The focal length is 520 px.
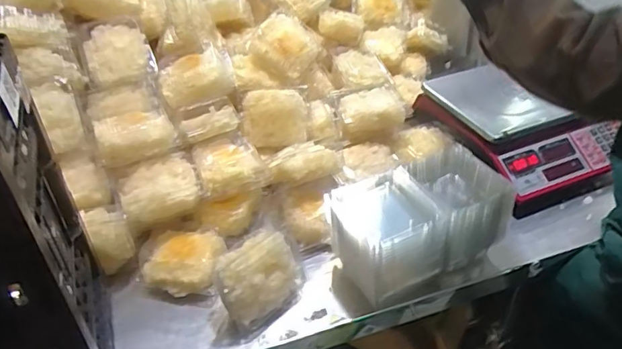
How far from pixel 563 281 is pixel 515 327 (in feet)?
0.523

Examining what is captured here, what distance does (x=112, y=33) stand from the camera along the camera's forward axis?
35.47 inches

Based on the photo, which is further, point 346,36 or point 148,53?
point 346,36

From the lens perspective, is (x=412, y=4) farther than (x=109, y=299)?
Yes

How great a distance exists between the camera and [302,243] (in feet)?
2.622

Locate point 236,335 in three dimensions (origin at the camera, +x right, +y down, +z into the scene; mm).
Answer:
(-101, 218, 695)

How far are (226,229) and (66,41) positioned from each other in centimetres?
40.7

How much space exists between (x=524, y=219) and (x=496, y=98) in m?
0.254

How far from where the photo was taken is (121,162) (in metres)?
0.794

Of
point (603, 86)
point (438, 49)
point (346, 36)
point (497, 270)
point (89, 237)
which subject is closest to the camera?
point (603, 86)

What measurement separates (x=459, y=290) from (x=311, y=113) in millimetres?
386

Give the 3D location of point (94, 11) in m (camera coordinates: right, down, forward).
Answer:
(-0.384, -0.290, 0.913)

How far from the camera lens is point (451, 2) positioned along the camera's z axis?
1304 millimetres

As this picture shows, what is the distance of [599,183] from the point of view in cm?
91.2

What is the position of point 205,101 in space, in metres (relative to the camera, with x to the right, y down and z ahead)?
(-0.175, -0.121, 0.853)

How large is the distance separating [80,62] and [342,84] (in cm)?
50.0

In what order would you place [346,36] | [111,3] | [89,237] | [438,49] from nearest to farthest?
1. [89,237]
2. [111,3]
3. [346,36]
4. [438,49]

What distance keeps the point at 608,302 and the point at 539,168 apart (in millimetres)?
241

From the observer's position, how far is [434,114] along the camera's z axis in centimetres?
101.5

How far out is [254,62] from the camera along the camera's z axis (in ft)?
3.206

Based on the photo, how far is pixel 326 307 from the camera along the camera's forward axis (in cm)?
72.7

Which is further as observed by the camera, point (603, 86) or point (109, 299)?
point (109, 299)

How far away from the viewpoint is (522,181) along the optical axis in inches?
34.28
